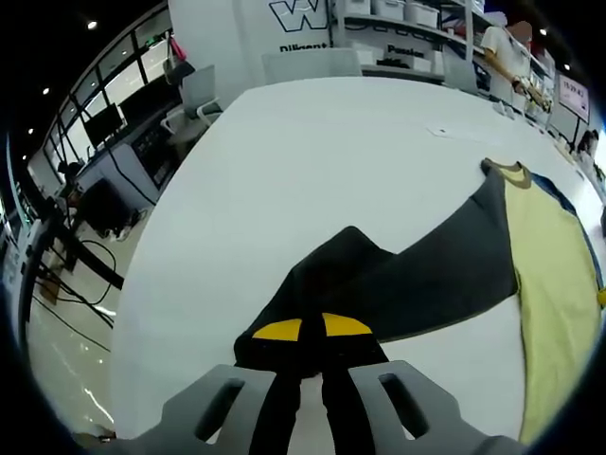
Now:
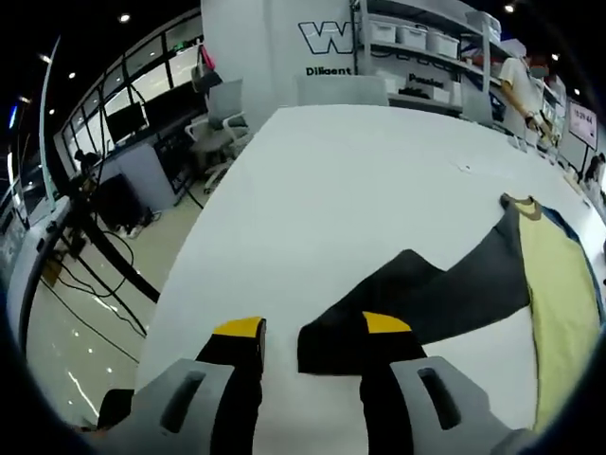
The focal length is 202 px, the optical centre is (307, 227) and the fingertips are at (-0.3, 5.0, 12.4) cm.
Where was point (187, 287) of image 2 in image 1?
[143, 292]
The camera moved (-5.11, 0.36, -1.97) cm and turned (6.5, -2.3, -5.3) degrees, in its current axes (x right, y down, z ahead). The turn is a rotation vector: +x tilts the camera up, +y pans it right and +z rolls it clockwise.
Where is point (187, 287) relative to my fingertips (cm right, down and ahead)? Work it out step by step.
In image 1: (143, 292)
Lens distortion: too large to triangulate
Depth by eye ≈ 17.1 cm
Right of the camera ≈ -12.3 cm
Down from the camera ≈ 6.1 cm
From the fingertips = (right, down, depth) - fingertips = (-12.3, 6.1, 17.1) - (-0.3, 5.0, 12.4) = (-12.0, 1.1, 4.7) cm
Between the fingers? no
